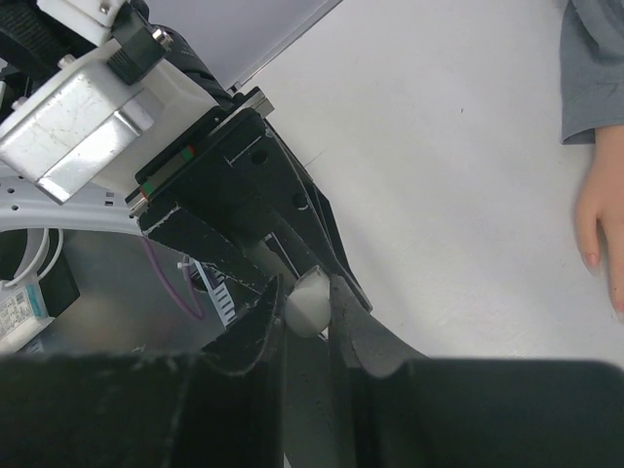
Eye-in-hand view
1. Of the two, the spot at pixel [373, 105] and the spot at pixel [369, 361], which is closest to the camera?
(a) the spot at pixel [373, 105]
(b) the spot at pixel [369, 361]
(b) the spot at pixel [369, 361]
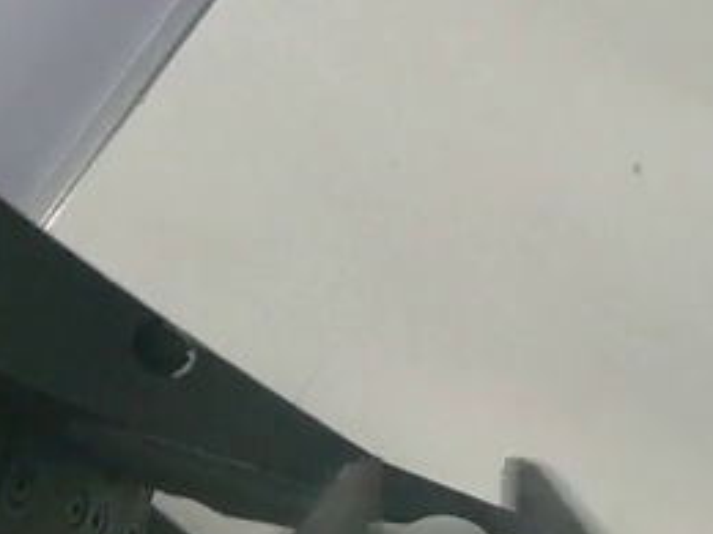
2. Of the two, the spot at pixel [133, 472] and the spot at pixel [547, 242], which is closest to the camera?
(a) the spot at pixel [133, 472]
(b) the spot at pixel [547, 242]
(a) the spot at pixel [133, 472]
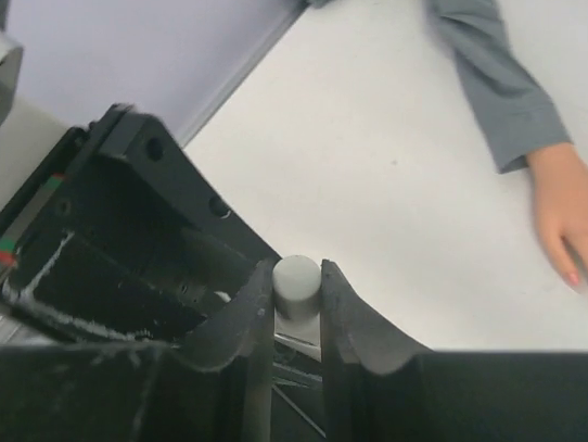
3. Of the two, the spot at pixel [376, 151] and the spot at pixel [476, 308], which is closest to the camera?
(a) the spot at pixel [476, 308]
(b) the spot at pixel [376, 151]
(a) the spot at pixel [476, 308]
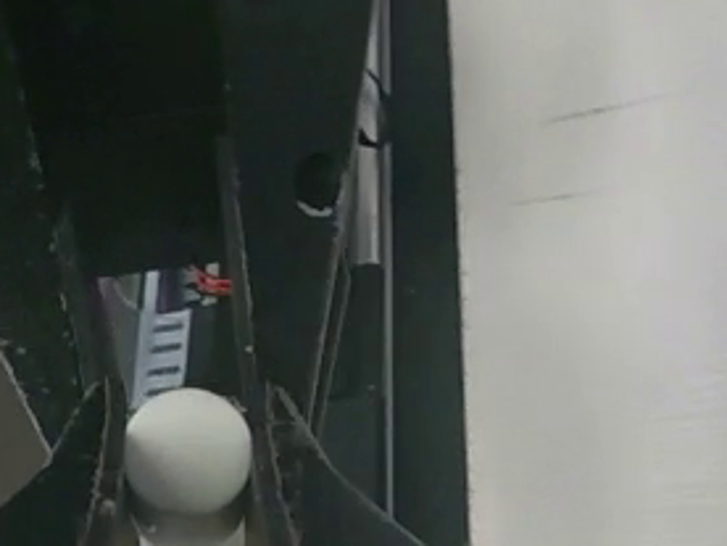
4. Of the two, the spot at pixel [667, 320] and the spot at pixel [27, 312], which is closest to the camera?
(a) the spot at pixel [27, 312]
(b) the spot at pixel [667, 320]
(a) the spot at pixel [27, 312]
